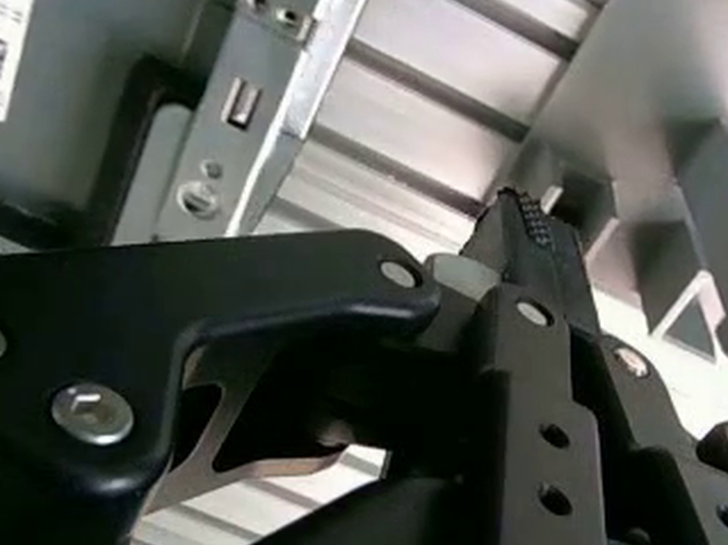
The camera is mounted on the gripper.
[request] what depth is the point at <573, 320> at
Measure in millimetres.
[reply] roughly 134 millimetres
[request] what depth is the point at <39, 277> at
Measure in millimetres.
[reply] roughly 91 millimetres
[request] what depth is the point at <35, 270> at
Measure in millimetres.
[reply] roughly 92 millimetres
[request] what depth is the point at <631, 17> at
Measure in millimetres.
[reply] roughly 341 millimetres
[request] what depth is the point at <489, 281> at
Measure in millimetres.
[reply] roughly 141 millimetres
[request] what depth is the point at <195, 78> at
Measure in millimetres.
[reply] roughly 215 millimetres
